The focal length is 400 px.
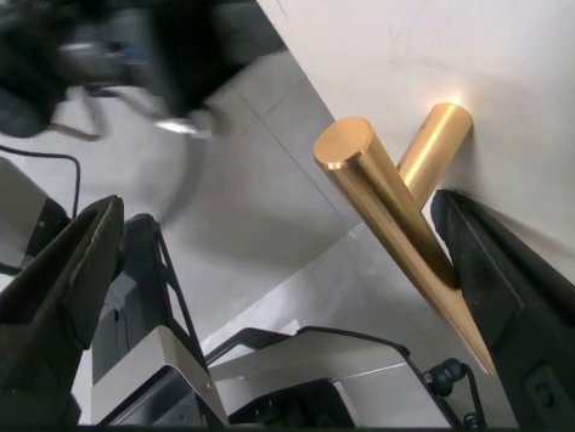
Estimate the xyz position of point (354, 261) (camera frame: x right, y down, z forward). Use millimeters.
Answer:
(145, 100, 905)

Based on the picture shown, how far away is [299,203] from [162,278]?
37.0 cm

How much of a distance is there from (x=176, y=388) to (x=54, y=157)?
16.26 inches

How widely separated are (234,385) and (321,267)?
1.310ft

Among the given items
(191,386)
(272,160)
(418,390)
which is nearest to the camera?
(191,386)

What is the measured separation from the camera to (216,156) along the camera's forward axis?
2.214 feet

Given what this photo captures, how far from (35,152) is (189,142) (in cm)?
23.6

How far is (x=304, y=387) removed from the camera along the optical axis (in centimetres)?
60.2

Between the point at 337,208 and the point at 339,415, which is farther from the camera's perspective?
the point at 337,208

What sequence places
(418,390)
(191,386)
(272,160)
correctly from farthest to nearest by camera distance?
(272,160)
(418,390)
(191,386)

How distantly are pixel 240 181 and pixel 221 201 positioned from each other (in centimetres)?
5.3

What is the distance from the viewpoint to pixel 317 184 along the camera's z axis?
79.4 centimetres

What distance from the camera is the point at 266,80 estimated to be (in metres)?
0.613

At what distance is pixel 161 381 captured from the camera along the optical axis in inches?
15.84

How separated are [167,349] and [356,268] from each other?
0.548 meters

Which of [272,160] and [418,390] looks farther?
[272,160]

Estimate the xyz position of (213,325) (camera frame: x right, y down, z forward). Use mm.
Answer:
(-192, 280, 1006)

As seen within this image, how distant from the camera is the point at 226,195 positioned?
2.427 feet

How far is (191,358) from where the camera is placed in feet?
1.479

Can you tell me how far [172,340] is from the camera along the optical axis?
0.439 meters

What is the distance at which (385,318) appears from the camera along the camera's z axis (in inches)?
31.63

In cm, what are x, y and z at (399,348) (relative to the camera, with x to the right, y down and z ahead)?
(15.6, 18.8, 58.2)
